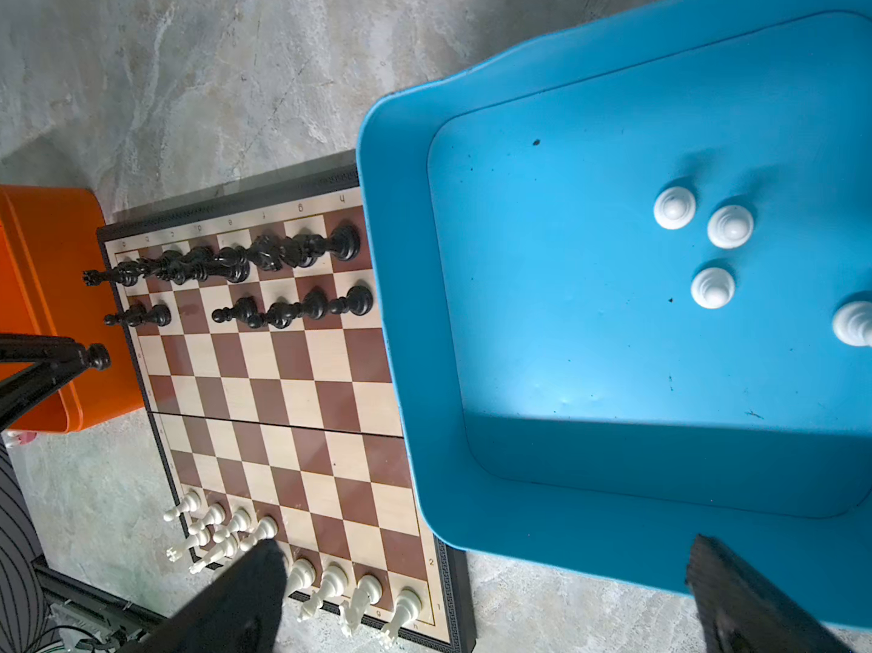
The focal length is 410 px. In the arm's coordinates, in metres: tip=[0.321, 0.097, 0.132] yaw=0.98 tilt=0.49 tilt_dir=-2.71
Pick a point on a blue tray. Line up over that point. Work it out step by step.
Blue tray: pixel (620, 420)
Spot straight below the gripper: (580, 383)
Offset right in the image: about 0.019 m
Offset up in the image: about -0.015 m
Image right, in the arm's axes = (cos(yaw), sin(yaw)) = (cos(0.98), sin(0.98)) = (0.557, 0.830)
Image up, in the arm's axes = (-sin(yaw), cos(yaw)) = (-0.830, 0.557)
Move = offset right * image right + offset up * image up = 0.019 * (0.557, 0.830) + (-0.015) * (-0.830, 0.557) = (0.023, 0.007) m
Goal = tip + move = (0.321, 0.097) + (0.023, 0.007) = (0.344, 0.104) m
Length of the move = sqrt(0.023^2 + 0.007^2) = 0.024 m
Already lined up (within 0.02 m)? 0.024 >= 0.02, so no
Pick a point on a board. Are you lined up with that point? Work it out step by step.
Board: pixel (271, 410)
Spot straight below the gripper: (580, 383)
Offset right in the image: about -0.208 m
Offset up in the image: about -0.045 m
Image right, in the arm's axes = (cos(yaw), sin(yaw)) = (cos(0.98), sin(0.98)) = (0.557, 0.830)
Image up, in the arm's axes = (-sin(yaw), cos(yaw)) = (-0.830, 0.557)
Move = offset right * image right + offset up * image up = -0.208 * (0.557, 0.830) + (-0.045) * (-0.830, 0.557) = (-0.079, -0.198) m
Goal = tip + move = (0.321, 0.097) + (-0.079, -0.198) = (0.242, -0.101) m
Length of the move = sqrt((-0.079)^2 + (-0.198)^2) = 0.213 m
Lined up (within 0.02 m)? 0.213 >= 0.02, so no
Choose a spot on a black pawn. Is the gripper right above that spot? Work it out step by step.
Black pawn: pixel (356, 304)
Spot straight below the gripper: (580, 383)
Offset right in the image: about -0.118 m
Offset up in the image: about 0.033 m
Image right, in the arm's axes = (cos(yaw), sin(yaw)) = (cos(0.98), sin(0.98)) = (0.557, 0.830)
Image up, in the arm's axes = (-sin(yaw), cos(yaw)) = (-0.830, 0.557)
Move = offset right * image right + offset up * image up = -0.118 * (0.557, 0.830) + 0.033 * (-0.830, 0.557) = (-0.093, -0.080) m
Goal = tip + move = (0.321, 0.097) + (-0.093, -0.080) = (0.228, 0.017) m
Length of the move = sqrt((-0.093)^2 + (-0.080)^2) = 0.123 m
Lined up (within 0.02 m)? 0.123 >= 0.02, so no
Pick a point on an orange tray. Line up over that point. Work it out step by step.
Orange tray: pixel (17, 225)
Spot straight below the gripper: (580, 383)
Offset right in the image: about -0.400 m
Offset up in the image: about 0.072 m
Image right, in the arm's axes = (cos(yaw), sin(yaw)) = (cos(0.98), sin(0.98)) = (0.557, 0.830)
Image up, in the arm's axes = (-sin(yaw), cos(yaw)) = (-0.830, 0.557)
Move = offset right * image right + offset up * image up = -0.400 * (0.557, 0.830) + 0.072 * (-0.830, 0.557) = (-0.283, -0.292) m
Goal = tip + move = (0.321, 0.097) + (-0.283, -0.292) = (0.038, -0.195) m
Length of the move = sqrt((-0.283)^2 + (-0.292)^2) = 0.407 m
Already lined up (within 0.02 m)? 0.407 >= 0.02, so no
